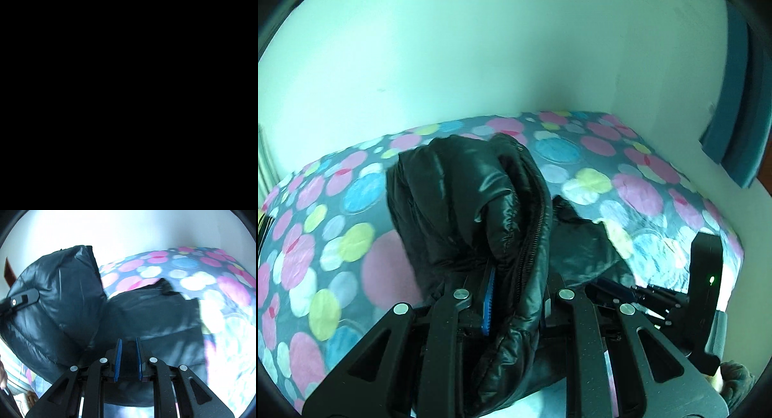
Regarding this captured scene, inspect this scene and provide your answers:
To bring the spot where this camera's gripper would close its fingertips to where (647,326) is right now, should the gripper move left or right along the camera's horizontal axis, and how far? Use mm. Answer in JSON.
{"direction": "right", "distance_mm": 48}

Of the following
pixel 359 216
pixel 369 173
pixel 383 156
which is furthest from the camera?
pixel 383 156

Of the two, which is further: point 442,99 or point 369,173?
point 442,99

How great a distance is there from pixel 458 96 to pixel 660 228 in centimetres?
78.3

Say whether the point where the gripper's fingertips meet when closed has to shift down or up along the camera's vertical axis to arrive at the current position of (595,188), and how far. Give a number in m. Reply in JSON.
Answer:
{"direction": "up", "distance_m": 0.082}

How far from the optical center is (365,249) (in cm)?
30.0

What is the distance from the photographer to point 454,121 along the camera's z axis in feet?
2.27

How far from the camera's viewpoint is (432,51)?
1.614 ft

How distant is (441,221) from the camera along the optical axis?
0.12m

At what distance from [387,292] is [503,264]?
10.90 inches

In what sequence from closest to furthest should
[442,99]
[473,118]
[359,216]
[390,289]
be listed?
[390,289] < [359,216] < [442,99] < [473,118]

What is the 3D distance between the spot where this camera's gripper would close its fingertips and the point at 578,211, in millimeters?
296

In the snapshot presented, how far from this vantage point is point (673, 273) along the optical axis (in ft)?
0.94

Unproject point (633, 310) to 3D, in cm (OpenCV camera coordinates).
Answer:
(4.6, 4.0, 6.0)

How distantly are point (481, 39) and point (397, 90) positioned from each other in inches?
14.19

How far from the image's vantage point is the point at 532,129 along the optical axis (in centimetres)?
66.0

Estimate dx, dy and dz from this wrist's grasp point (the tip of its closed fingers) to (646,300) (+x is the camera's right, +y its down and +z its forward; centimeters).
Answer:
(13.7, 6.2, 2.8)

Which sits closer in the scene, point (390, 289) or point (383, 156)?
point (390, 289)

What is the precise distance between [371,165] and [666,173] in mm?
984

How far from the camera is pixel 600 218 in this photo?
1.265 feet

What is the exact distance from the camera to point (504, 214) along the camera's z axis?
0.339 ft

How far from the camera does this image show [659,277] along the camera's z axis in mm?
280

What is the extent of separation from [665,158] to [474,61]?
33.99 inches

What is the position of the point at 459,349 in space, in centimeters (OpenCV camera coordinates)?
(-1.7, 4.4, 4.8)

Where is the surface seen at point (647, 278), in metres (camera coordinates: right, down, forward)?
(0.236, 0.126, 0.280)

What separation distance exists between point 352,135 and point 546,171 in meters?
0.78

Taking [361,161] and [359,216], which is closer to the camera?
[359,216]
